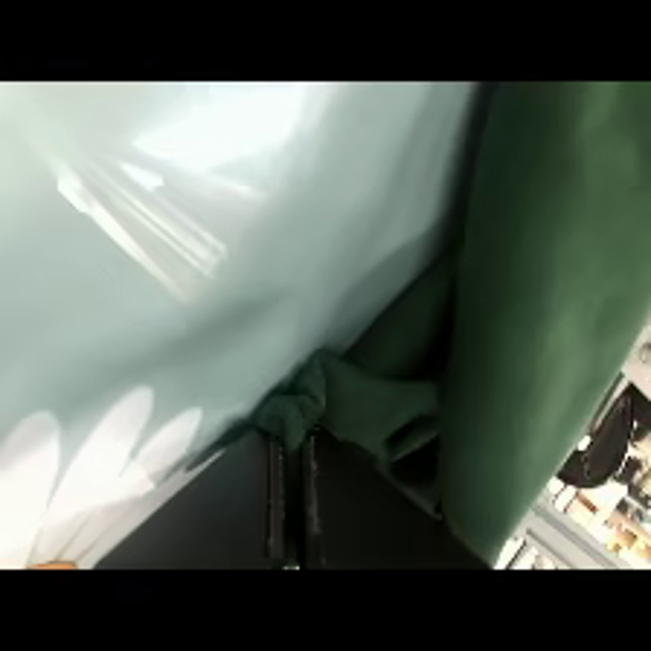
Question: Guess how far the spot at pixel (417, 228) is from the lens. No need to be exact. Reply in plain English.
Answer: Depth: 0.19 meters.

Question: Guess how far the spot at pixel (289, 277) is from the lens. No need to be exact. Reply in plain English.
Answer: Depth: 0.16 meters.

Question: Guess how far the spot at pixel (71, 216) is from the lens. No need to be exact. Reply in plain English.
Answer: Depth: 0.11 meters.

